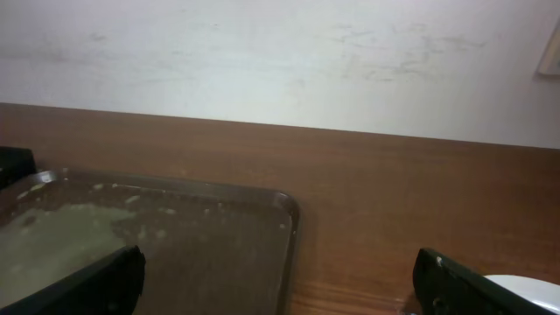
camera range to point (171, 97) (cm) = 65.9
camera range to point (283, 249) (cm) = 31.9
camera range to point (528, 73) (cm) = 50.3
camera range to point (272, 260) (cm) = 30.6
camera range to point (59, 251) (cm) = 31.2
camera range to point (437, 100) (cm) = 55.5
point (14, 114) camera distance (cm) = 68.6
